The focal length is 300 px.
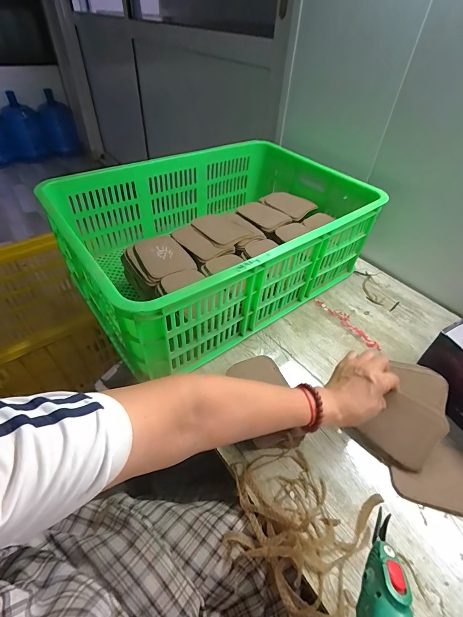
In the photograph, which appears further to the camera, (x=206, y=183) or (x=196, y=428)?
(x=206, y=183)

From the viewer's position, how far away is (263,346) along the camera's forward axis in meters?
0.596

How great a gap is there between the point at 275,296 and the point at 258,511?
1.148ft

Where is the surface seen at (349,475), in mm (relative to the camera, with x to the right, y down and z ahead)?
(169, 239, 432)

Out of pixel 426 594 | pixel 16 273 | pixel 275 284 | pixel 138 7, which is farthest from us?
pixel 138 7

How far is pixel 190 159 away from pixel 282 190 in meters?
0.273

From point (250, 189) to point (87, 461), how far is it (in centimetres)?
89.2

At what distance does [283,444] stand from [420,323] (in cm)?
43.5

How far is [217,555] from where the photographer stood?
36.8cm

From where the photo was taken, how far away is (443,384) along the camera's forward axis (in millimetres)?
462

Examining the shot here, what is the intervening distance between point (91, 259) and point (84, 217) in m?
0.331

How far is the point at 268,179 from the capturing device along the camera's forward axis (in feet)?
2.927

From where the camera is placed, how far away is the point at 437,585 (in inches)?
13.86

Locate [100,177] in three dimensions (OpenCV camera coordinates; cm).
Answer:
(-27.9, -28.0, 64.5)

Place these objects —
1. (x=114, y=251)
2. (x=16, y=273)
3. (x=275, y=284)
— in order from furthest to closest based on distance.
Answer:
(x=16, y=273)
(x=114, y=251)
(x=275, y=284)

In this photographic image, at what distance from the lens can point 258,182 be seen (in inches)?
36.41

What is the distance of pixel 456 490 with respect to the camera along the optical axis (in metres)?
0.420

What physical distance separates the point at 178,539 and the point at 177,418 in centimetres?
21.6

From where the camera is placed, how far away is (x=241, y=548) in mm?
372

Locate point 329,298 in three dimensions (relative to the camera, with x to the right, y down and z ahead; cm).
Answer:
(22.7, -2.2, 69.8)

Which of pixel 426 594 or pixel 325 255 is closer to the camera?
pixel 426 594

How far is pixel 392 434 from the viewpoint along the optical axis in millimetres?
447

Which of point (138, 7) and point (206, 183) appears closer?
point (206, 183)
